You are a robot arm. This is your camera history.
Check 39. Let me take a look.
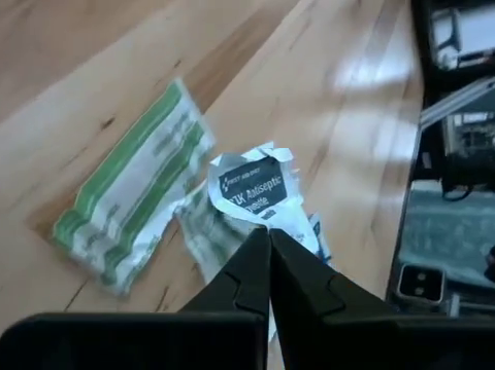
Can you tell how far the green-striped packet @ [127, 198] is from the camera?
11.5 centimetres.
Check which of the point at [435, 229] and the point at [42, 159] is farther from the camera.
The point at [435, 229] is the more distant one.
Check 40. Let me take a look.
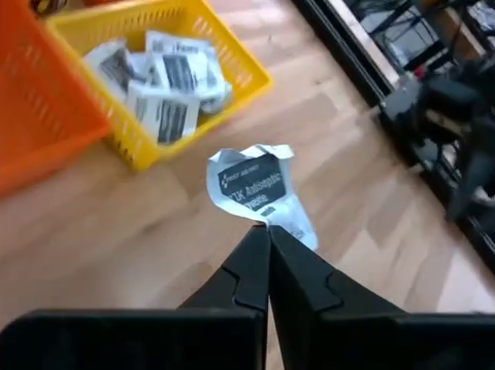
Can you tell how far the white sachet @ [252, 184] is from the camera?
I'd estimate 12.4 centimetres.
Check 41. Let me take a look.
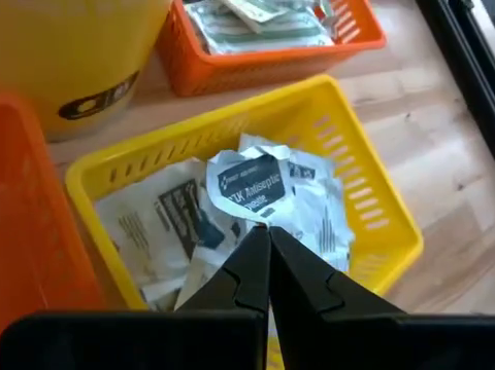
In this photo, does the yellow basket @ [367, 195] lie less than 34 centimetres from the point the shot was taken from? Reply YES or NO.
YES
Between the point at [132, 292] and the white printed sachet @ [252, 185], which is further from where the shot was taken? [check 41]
The white printed sachet @ [252, 185].
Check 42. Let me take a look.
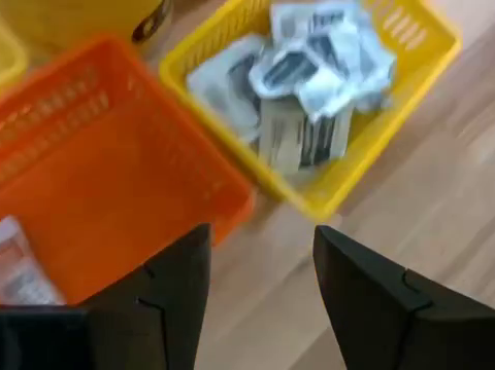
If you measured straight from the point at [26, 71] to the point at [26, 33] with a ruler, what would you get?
2.5 centimetres or so.
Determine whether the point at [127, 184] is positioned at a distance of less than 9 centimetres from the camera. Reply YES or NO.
NO
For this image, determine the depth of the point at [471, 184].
Around 26.3 centimetres.
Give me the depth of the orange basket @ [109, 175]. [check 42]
Close to 20.0 centimetres.
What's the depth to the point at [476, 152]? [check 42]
Close to 27.0 centimetres.
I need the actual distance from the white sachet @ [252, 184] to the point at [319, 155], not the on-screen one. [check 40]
29.6 centimetres
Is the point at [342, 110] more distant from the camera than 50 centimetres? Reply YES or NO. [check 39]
NO
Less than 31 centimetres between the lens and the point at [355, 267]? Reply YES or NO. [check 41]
YES
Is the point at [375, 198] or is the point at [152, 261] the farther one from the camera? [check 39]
Probably the point at [375, 198].
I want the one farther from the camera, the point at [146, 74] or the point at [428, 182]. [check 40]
That would be the point at [428, 182].
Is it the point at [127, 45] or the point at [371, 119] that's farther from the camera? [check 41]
The point at [371, 119] sits farther back.
